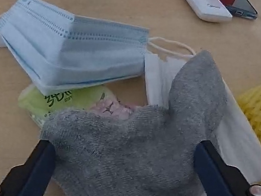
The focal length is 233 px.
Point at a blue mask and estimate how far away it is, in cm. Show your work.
Location: (70, 50)
Edge pixels: (55, 94), (77, 16)
Size in pixels = √((77 − 55)² + (94 − 16)²) = 81 px
Real size ≈ 4.8 cm
Distance = focal length × real size ÷ size in pixels = 233 × 4.8 ÷ 81 = 13.8 cm
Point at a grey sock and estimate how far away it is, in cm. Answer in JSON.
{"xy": [141, 140], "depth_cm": 12.2}
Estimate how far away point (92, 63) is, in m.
0.141
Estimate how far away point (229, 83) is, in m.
0.202
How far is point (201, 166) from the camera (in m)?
0.104
